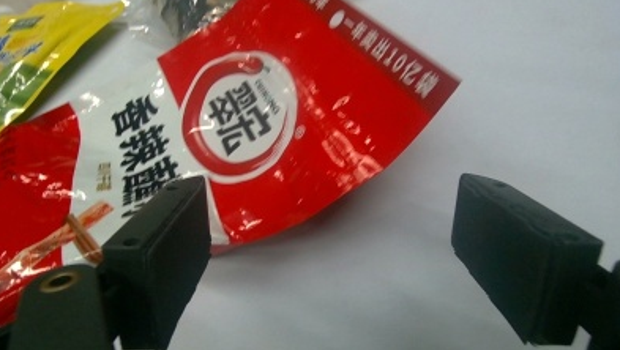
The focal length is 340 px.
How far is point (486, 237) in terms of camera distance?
0.082 m

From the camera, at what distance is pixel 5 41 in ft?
0.893

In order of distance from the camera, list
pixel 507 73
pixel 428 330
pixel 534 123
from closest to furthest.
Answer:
pixel 428 330 < pixel 534 123 < pixel 507 73

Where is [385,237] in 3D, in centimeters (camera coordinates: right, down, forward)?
(3.0, 2.5, 13.9)

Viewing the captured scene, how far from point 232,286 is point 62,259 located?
0.075 m

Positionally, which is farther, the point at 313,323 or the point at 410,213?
the point at 410,213

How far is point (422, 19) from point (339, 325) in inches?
8.22

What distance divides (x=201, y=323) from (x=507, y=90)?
0.184 m

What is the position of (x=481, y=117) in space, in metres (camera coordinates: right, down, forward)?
(0.086, -0.029, 0.172)

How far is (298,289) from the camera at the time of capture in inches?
5.11

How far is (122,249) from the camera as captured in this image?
0.060m

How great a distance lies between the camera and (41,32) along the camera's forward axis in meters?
0.265

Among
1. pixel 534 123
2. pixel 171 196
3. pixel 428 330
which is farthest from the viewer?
pixel 534 123

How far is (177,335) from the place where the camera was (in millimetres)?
125

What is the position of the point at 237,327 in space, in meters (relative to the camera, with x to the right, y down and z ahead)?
(-0.026, 0.055, 0.124)

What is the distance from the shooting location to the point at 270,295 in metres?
0.130

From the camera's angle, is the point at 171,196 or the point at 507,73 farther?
the point at 507,73

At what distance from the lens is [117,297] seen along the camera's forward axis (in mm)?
61

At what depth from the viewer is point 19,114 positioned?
8.63 inches

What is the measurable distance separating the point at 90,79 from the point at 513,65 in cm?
28.2

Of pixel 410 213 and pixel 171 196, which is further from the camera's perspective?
pixel 410 213

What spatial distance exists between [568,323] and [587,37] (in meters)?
0.205

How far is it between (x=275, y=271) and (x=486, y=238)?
80 mm
